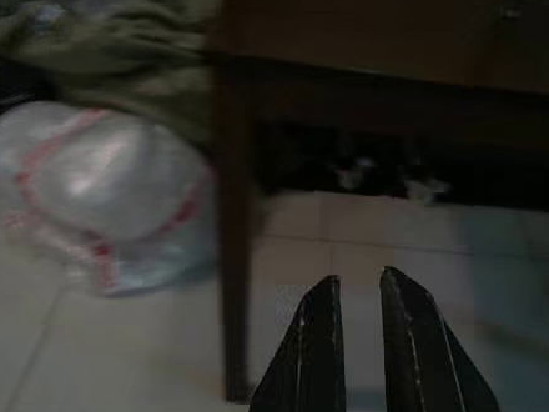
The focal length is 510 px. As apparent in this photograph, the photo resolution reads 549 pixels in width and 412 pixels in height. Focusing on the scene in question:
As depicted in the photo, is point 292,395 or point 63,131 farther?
point 63,131

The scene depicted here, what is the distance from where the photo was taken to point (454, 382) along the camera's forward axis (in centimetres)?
7.3

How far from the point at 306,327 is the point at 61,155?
1066 mm

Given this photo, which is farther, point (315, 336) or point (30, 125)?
point (30, 125)

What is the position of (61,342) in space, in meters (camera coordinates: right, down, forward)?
(-0.413, 0.268, 1.028)

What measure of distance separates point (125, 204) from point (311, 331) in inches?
40.09

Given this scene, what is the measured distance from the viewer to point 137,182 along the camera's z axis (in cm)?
104.9

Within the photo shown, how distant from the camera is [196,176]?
1.141 meters

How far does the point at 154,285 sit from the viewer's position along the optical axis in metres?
1.159

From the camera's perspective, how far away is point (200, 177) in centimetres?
114.9

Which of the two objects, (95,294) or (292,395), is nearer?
(292,395)

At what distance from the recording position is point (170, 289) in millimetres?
1151

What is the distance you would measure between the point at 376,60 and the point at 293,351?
0.447 metres

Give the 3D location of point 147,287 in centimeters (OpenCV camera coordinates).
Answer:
(-27.6, 18.0, 114.9)

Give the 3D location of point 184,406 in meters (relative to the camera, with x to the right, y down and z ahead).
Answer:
(-0.165, 0.369, 0.946)

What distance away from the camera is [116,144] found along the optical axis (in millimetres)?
1078

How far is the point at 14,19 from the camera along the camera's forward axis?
3.644ft

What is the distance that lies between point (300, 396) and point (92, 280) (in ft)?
3.763

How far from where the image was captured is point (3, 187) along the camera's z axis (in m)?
1.109

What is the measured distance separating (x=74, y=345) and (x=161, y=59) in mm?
625
